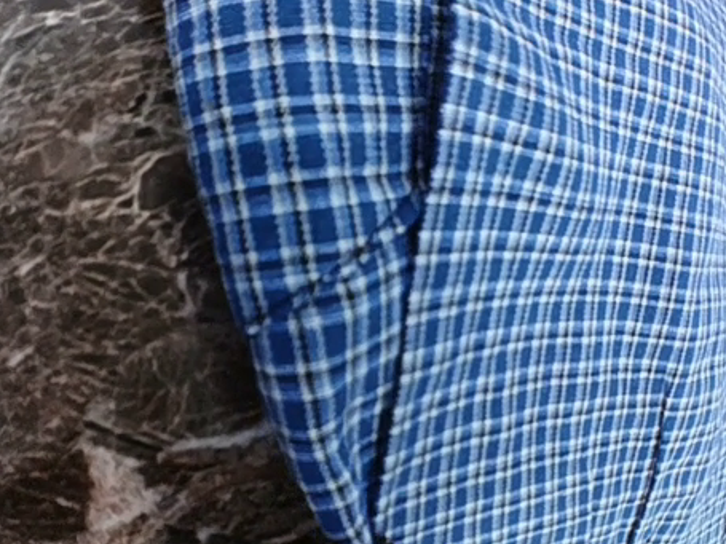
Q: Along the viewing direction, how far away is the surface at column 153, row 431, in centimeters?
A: 7.7 centimeters from the camera.
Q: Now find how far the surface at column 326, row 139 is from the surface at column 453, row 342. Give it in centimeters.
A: Just about 4.0 centimeters.
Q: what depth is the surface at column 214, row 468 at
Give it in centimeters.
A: 8.2 centimeters or so.
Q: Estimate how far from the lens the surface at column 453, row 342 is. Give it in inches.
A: The camera is 3.6 inches from the surface at column 453, row 342.
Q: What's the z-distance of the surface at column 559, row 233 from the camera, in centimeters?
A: Maybe 10.0 centimeters.
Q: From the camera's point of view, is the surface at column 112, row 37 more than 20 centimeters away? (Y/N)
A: N
